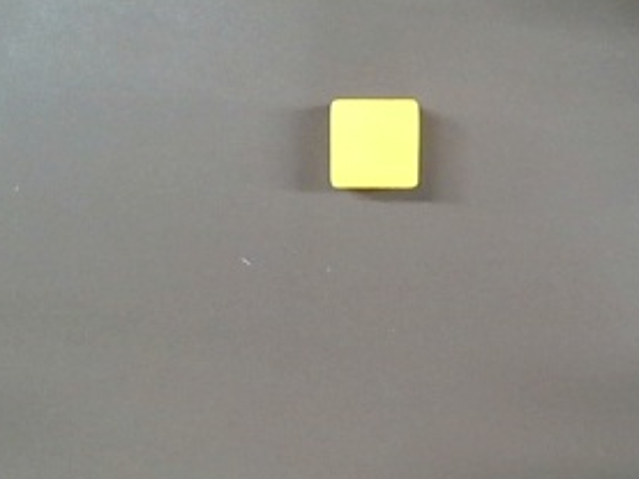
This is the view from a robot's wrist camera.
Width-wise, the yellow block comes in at 50 mm.
